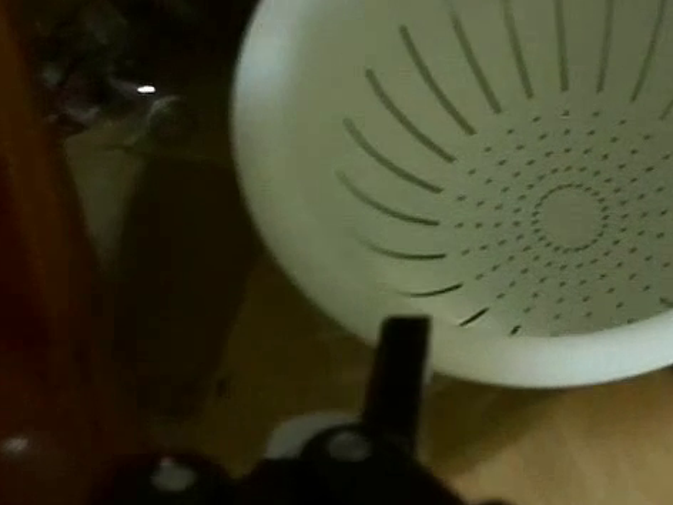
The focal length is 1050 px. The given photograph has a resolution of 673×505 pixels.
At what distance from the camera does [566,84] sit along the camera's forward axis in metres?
0.559

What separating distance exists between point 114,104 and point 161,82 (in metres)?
0.031

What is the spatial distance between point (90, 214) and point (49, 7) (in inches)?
4.93

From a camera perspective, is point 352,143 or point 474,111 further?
point 474,111

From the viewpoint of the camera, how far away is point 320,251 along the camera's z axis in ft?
1.361

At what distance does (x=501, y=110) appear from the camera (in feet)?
1.856

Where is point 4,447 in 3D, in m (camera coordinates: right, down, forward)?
(-0.124, 0.074, 0.414)

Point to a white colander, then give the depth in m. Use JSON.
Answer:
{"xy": [563, 358], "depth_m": 0.366}

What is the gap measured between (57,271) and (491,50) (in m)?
0.249

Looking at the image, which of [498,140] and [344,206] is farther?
[498,140]

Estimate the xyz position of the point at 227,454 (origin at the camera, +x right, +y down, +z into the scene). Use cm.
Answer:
(-5.6, 10.5, 55.6)

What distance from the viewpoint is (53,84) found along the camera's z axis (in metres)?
0.628

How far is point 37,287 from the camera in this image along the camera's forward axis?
0.441m

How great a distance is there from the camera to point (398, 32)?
1.699 feet

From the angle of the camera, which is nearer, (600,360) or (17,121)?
(600,360)

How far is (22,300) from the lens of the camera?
1.444 ft

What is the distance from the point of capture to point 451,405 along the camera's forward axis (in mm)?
533

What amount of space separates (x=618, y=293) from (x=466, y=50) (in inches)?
5.88
